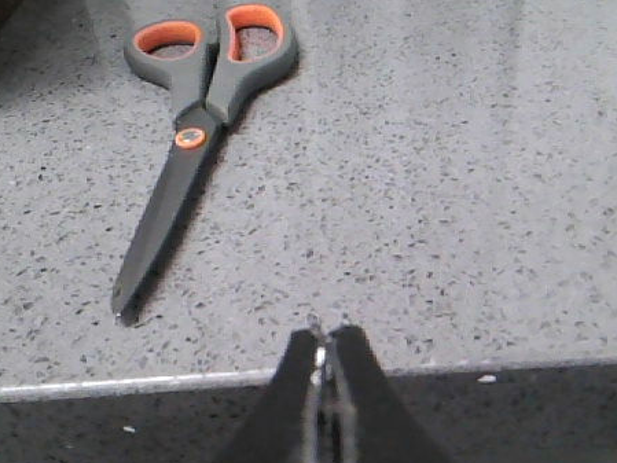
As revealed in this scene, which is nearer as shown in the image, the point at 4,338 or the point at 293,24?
the point at 4,338

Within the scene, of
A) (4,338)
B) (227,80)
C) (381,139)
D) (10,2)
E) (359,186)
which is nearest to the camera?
(4,338)

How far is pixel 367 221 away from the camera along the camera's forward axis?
0.704ft

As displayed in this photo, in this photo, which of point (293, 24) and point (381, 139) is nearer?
point (381, 139)

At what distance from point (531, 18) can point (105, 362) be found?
0.253 metres

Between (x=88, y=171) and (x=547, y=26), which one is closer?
(x=88, y=171)

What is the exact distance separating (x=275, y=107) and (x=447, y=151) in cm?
7.6

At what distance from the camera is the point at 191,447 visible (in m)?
0.184

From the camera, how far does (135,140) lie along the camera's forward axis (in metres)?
0.266

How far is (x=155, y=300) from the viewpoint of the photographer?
0.197 meters

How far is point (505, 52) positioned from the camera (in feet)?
0.966

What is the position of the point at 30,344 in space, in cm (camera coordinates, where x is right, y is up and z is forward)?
(-7.5, -3.0, 18.8)

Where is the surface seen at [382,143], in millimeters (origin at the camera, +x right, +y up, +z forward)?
(28, 33, 248)

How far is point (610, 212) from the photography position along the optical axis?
0.208 metres

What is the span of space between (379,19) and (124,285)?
0.206 m

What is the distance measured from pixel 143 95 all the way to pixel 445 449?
0.196m

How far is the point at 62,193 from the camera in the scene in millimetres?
242

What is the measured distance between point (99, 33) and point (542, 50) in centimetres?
22.0

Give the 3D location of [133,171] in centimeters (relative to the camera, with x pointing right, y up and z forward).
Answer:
(-6.4, 2.2, 24.9)

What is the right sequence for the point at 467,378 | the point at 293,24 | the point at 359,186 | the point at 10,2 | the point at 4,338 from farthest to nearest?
the point at 10,2
the point at 293,24
the point at 359,186
the point at 4,338
the point at 467,378

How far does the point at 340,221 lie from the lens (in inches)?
8.49

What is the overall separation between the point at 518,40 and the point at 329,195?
0.139m

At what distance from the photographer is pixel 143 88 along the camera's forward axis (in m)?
0.299
